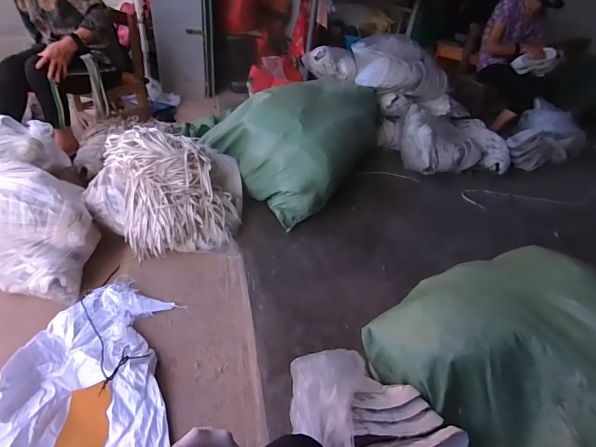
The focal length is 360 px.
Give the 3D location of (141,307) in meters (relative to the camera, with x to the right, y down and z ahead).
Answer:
(-0.481, 0.260, 1.111)

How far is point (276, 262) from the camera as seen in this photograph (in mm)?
1340

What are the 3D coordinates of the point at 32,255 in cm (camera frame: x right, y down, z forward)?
(-80.6, 9.9, 109.6)

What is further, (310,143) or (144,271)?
(310,143)

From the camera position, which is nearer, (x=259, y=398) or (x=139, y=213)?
(x=259, y=398)

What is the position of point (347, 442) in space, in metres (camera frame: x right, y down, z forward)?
(0.104, 0.460, 0.757)

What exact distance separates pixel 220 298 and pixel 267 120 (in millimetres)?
683

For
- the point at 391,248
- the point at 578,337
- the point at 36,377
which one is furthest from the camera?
the point at 391,248

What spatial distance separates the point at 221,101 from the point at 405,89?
1.340 m

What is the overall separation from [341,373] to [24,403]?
2.468 ft

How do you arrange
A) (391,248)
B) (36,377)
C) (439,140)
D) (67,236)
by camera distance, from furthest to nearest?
(439,140) → (391,248) → (67,236) → (36,377)

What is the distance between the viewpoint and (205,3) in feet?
7.409

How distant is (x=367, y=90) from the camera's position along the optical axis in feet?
6.540

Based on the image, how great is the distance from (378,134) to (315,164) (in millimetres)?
1010

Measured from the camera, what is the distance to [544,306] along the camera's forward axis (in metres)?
0.861

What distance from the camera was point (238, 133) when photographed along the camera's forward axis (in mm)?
1539

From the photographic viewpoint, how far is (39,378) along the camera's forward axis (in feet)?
2.997

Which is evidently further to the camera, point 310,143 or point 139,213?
point 310,143

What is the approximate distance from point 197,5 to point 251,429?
93.96 inches

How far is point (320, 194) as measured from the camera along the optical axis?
145.9 centimetres

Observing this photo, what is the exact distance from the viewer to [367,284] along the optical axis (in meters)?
1.321

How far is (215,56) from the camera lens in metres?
2.657

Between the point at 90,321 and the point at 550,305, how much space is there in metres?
1.228
